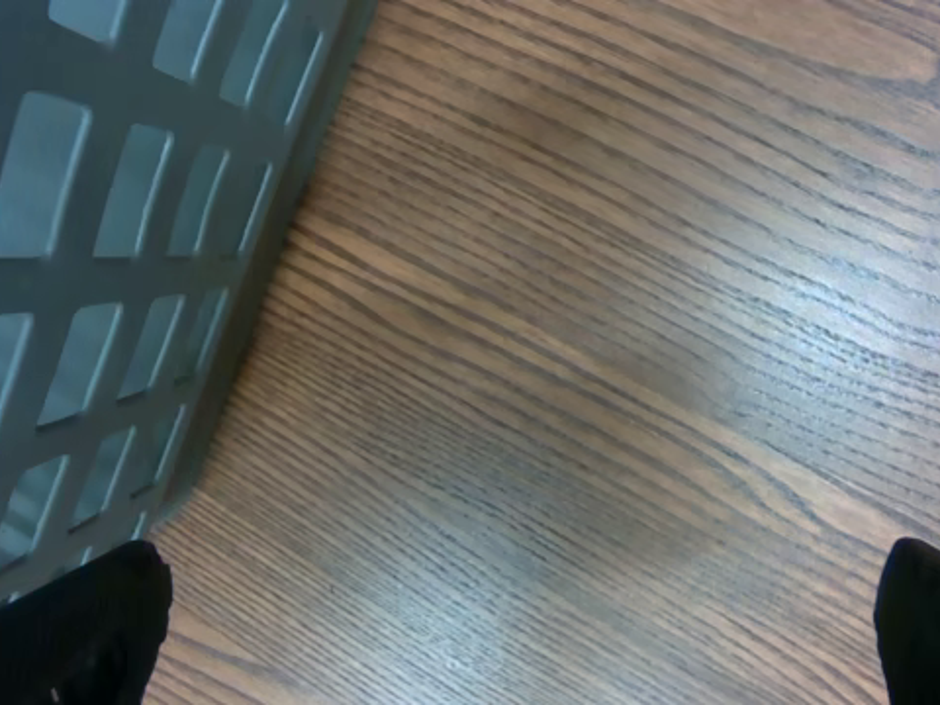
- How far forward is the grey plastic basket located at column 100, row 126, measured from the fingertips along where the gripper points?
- Around 1.7 in to go.
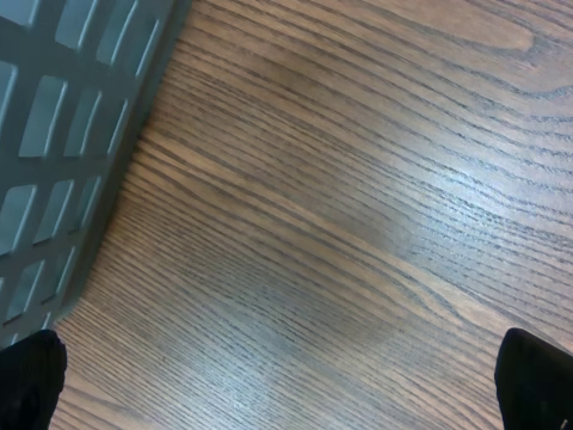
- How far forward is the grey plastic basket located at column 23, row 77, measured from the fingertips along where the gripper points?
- Around 1.7 in to go.
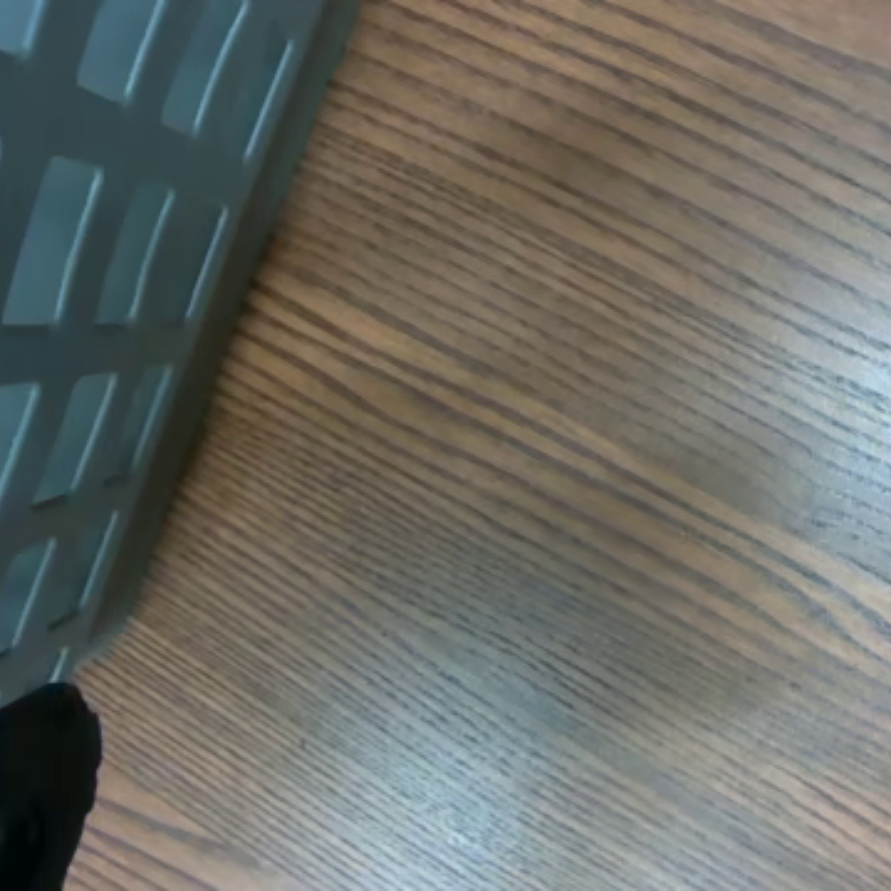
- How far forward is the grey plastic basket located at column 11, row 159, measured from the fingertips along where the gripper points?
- Around 1.7 in to go.
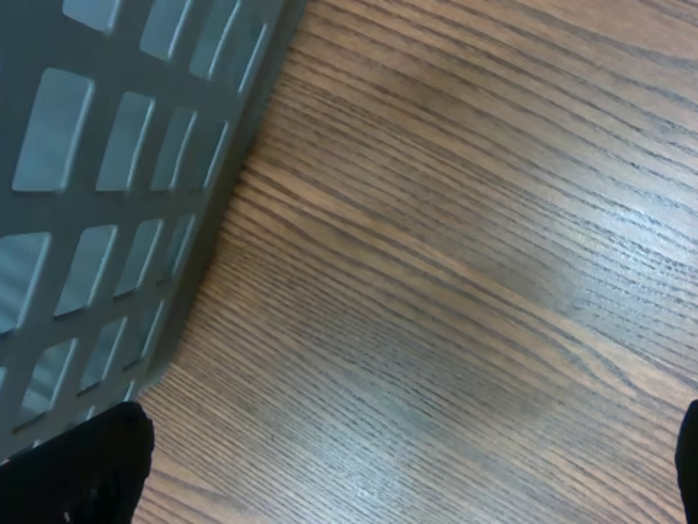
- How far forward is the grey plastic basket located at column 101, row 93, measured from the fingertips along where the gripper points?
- Around 1.7 in to go.
